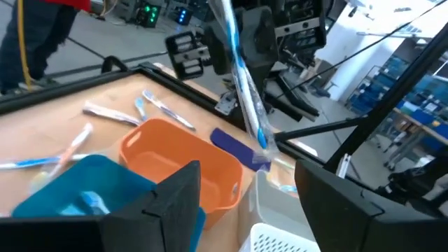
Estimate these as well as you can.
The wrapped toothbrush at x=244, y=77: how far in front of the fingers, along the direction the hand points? Approx. 10.1 centimeters
